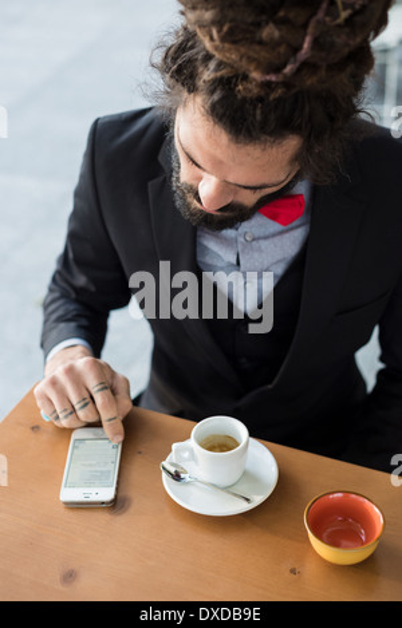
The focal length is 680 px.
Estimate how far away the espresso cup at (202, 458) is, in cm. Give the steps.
Edge pixels: (171, 450), (248, 450)
Physical span across the line of sight ≈ 11.9 cm
Span in pixels = 248 - 171 = 77 px
Distance from the camera = focal length · physical span / span in pixels = 680 · 11.9 / 77 = 105.1 cm
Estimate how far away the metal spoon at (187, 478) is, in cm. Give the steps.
Edge pixels: (160, 464), (250, 504)
Physical span across the line of sight ≈ 15.1 cm
Span in pixels = √((250 - 160)² + (504 - 464)²) = 98 px
Distance from the camera = focal length · physical span / span in pixels = 680 · 15.1 / 98 = 104.8 cm
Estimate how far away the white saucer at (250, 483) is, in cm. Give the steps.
Edge pixels: (172, 500), (276, 461)
Physical span across the line of sight ≈ 17.0 cm
Span in pixels = √((276 - 172)² + (500 - 461)²) = 111 px
Distance from the camera = focal length · physical span / span in pixels = 680 · 17.0 / 111 = 104.1 cm
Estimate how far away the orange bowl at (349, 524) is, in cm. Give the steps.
Edge pixels: (304, 524), (384, 524)
Physical span across the line of sight ≈ 11.5 cm
Span in pixels = 384 - 304 = 80 px
Distance from the camera = focal length · physical span / span in pixels = 680 · 11.5 / 80 = 97.8 cm
